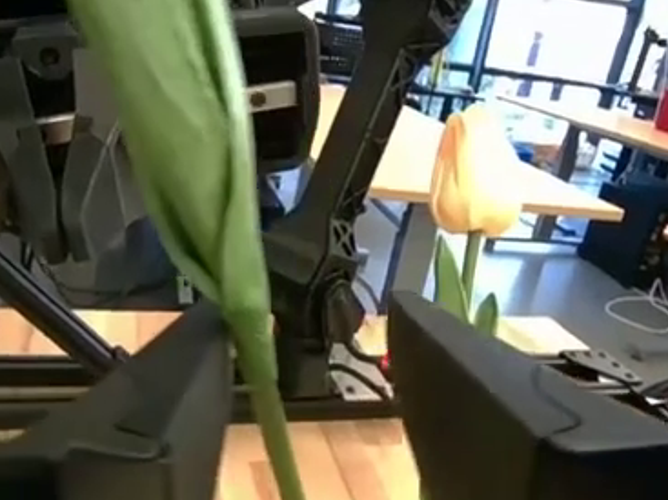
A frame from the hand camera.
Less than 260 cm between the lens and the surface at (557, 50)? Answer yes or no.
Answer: No
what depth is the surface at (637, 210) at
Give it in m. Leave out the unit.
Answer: 3.384
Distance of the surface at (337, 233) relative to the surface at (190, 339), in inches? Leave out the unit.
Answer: 15.9
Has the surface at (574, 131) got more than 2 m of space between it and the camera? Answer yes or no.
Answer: Yes
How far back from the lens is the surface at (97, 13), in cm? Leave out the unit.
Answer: 7.6
